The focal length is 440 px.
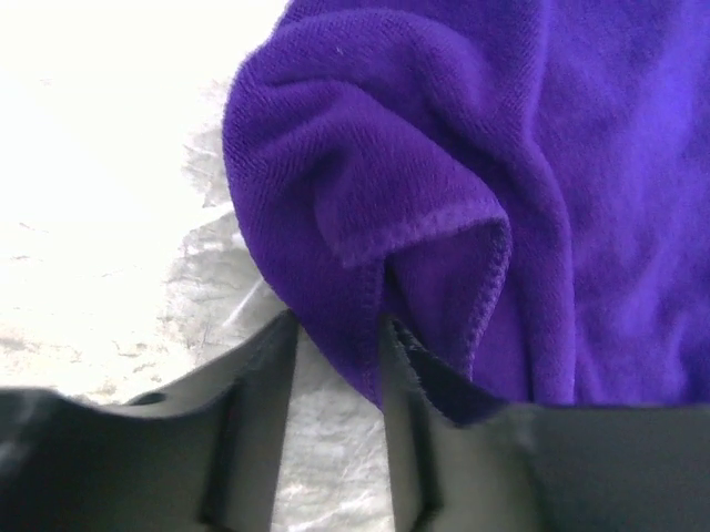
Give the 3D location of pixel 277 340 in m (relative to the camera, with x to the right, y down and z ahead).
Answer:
(-0.020, 0.019, 0.114)

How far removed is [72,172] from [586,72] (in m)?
0.154

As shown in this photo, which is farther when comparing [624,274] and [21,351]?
[624,274]

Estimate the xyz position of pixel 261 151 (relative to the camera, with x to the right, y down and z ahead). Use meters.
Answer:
(-0.023, -0.029, 0.108)

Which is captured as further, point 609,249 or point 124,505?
point 609,249

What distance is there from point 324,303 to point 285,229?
26 mm

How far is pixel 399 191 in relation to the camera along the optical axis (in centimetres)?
10.4

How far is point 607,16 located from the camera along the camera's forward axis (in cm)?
13.0

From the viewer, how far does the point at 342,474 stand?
7.38 inches

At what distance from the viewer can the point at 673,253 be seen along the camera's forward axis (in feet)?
0.539

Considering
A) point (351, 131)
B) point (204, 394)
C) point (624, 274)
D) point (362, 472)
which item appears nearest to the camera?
point (204, 394)

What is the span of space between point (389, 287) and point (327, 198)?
39 millimetres

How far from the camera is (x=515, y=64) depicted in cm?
11.3

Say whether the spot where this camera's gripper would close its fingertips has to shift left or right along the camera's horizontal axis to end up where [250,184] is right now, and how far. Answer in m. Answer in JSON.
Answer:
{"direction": "left", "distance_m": 0.020}

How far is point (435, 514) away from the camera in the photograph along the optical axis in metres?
0.060

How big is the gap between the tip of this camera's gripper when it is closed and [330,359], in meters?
0.014

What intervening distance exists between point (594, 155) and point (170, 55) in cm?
13.2

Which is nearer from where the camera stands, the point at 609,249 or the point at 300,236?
the point at 300,236

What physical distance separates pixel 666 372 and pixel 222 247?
0.594 ft

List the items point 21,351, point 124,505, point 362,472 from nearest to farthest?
point 124,505 → point 21,351 → point 362,472

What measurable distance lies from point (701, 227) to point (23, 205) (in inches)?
9.09

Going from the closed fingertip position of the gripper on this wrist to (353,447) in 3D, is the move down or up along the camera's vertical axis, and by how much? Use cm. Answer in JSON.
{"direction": "down", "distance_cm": 5.8}

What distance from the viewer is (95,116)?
0.116 m

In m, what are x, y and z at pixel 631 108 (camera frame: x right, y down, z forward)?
(0.090, -0.052, 0.138)

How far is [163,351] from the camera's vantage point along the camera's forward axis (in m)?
0.146

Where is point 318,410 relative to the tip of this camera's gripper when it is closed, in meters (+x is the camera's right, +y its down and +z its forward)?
(-0.008, 0.038, 0.022)

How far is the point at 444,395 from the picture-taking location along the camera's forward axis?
7.9 cm
